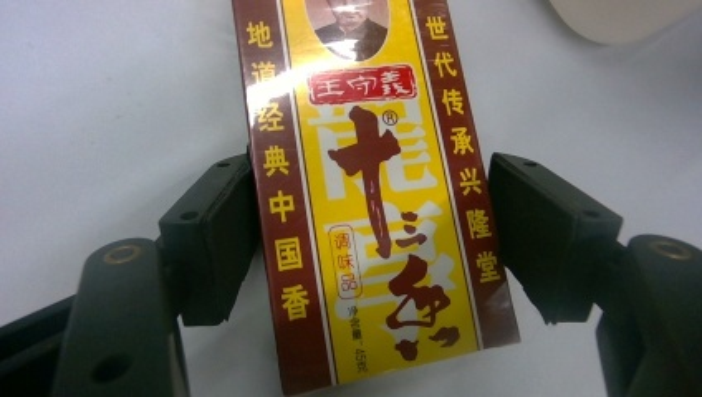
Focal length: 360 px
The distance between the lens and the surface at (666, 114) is 0.140m.
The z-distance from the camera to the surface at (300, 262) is 0.076m.
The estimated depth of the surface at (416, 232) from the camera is 0.080m.
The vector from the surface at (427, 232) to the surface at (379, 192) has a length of 0.014m.
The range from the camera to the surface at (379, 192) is 0.080m.
